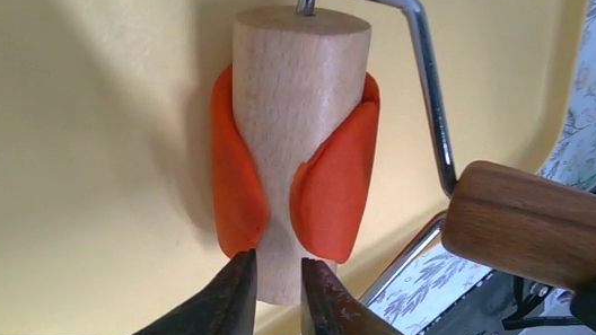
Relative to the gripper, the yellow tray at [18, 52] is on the left.
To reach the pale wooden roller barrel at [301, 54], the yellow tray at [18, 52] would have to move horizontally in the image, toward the right.
